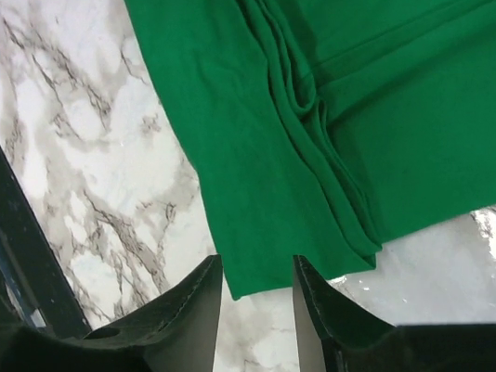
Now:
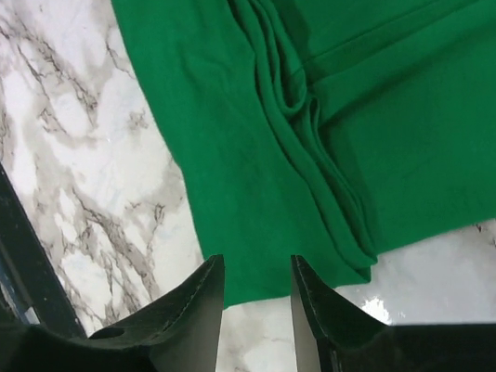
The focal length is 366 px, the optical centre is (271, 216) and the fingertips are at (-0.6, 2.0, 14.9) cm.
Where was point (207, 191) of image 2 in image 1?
[221, 187]
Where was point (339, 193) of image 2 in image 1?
[346, 186]
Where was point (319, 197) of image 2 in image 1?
[328, 189]
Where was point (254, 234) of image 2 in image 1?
[265, 227]
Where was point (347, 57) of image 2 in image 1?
[352, 63]
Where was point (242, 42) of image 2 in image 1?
[256, 49]
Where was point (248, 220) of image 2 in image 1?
[260, 214]
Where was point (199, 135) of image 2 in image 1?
[213, 135]
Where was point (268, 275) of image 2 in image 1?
[279, 265]
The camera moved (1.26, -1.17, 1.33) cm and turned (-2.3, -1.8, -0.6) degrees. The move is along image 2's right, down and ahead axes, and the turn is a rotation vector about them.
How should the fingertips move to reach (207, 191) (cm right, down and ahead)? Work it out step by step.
In image 1: (221, 187)
Lens distortion: small
With the camera's turn undone = (221, 187) rotated by (2.3, 1.8, 0.6) degrees = (233, 172)
Disparity in x = 233 - 207 = 26 px
Pixels from centre = 233 - 271 = -38 px
Depth = (focal length * move right - pixels from centre * move ahead) / disparity = (366 * 1.26 - (-38) * 1.33) / 26 = (461.16 - (-50.54)) / 26 = 511.7 / 26 = 19.7 cm
Right of the camera = (x - centre x) * depth / focal length = (207 - 271) * 19.7 / 366 = -3.4 cm
Down from the camera = (y - centre y) * depth / focal length = (191 - 216) * 19.7 / 366 = -1.3 cm
Offset = (right, down, depth) - fingertips = (-3.4, -1.3, 19.7) - (-0.6, 2.0, 14.9) = (-2.8, -3.3, 4.8) cm
Between the fingers? no
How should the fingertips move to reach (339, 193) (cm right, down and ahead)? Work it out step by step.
In image 1: (346, 186)
Lens distortion: small
With the camera's turn undone = (346, 186) rotated by (2.3, 1.8, 0.6) degrees = (359, 172)
Disparity in y = 172 - 193 = -21 px
Pixels from centre = 172 - 216 = -44 px
Depth = (focal length * move down - pixels from centre * move ahead) / disparity = (366 * (-1.17) - (-44) * 1.33) / (-21) = (-428.22 - (-58.52)) / (-21) = -369.7 / (-21) = 17.6 cm
Right of the camera = (x - centre x) * depth / focal length = (339 - 271) * 17.6 / 366 = 3.3 cm
Down from the camera = (y - centre y) * depth / focal length = (193 - 216) * 17.6 / 366 = -1.1 cm
Offset = (right, down, depth) - fingertips = (3.3, -1.1, 17.6) - (-0.6, 2.0, 14.9) = (3.9, -3.1, 2.7) cm
Between the fingers? no
